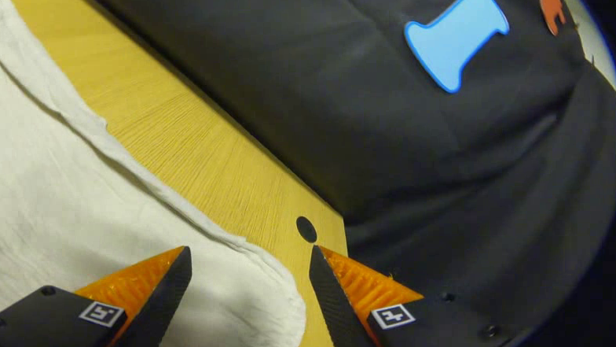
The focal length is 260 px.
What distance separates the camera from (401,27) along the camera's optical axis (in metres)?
0.343

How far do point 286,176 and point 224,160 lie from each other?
166 mm

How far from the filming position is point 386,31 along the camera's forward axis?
0.350 m

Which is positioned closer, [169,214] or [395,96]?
[169,214]

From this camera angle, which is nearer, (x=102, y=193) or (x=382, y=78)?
(x=102, y=193)

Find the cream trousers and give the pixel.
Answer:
[8,173]

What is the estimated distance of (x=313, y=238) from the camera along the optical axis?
17.10 inches

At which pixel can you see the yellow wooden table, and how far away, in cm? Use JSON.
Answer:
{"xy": [188, 149], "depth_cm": 30.7}

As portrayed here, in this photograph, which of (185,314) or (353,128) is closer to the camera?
(185,314)

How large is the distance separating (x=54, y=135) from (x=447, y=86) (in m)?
0.584

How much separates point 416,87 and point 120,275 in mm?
485

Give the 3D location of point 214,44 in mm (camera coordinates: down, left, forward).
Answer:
(-249, 151, 355)

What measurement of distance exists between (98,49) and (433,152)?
675 mm

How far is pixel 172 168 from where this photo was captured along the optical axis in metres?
0.261

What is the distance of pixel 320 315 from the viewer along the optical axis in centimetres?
30.9

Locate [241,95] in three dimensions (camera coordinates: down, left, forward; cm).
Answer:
(-15.9, 11.7, 42.3)

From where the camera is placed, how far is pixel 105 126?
7.53 inches

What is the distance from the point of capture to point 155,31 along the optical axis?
33.9 centimetres

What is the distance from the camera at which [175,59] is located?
38.8 cm
